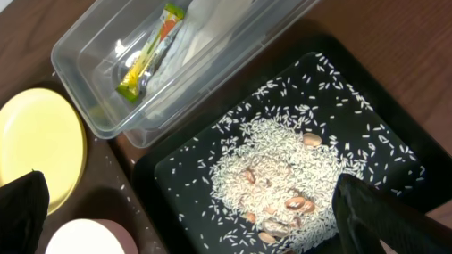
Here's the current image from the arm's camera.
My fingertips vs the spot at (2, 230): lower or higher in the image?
higher

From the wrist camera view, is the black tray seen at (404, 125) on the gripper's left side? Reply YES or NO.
NO

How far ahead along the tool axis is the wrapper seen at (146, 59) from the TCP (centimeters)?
27.8 cm

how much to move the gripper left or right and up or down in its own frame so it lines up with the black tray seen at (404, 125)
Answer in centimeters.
21.1 cm right / 7.5 cm down

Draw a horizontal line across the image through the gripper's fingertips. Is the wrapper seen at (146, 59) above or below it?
above

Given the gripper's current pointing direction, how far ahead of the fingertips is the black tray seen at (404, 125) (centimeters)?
17.2 cm

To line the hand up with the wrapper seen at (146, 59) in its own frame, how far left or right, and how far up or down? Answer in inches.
2.1 in left / 1.7 in down

